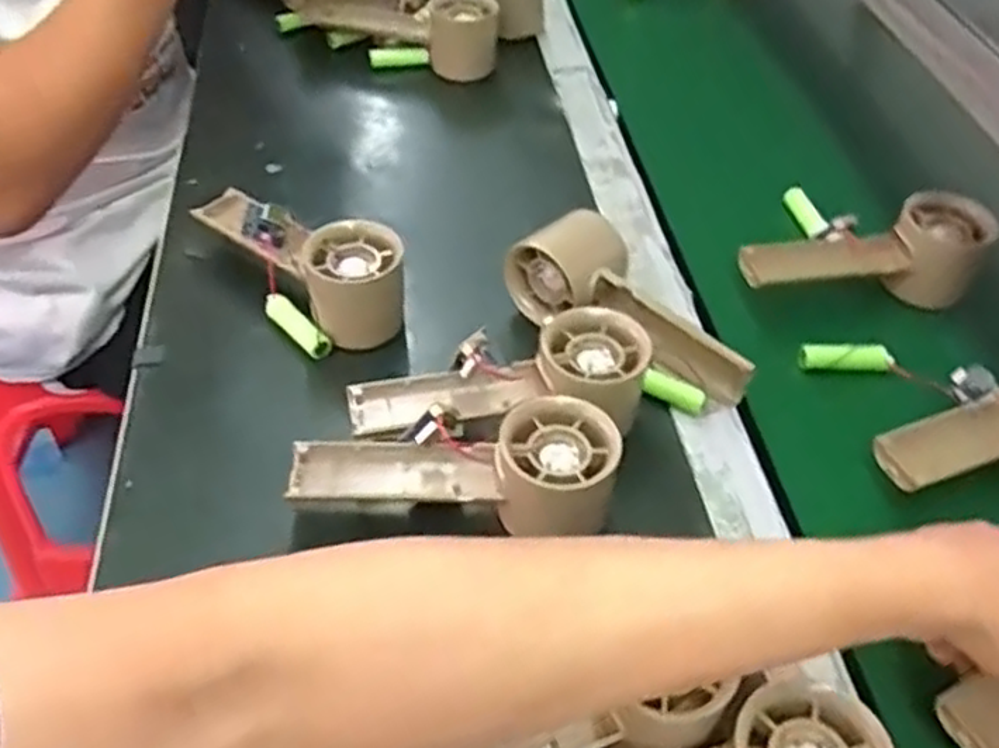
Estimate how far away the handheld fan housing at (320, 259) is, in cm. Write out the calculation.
Edge pixels: (227, 187), (394, 338)
Real size ≈ 14.0 cm
Size in the image = √((394 - 227)² + (338 - 187)²) = 225 px
Focal length ≈ 910 px
Depth = focal length · real size / size in the image = 910 · 14.0 / 225 = 56.6 cm
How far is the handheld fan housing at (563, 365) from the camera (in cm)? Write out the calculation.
Edge pixels: (346, 388), (641, 386)
Real size ≈ 15.6 cm
Size in the image = √((641 - 346)² + (388 - 386)²) = 295 px
Depth = focal length · real size / size in the image = 910 · 15.6 / 295 = 48.1 cm
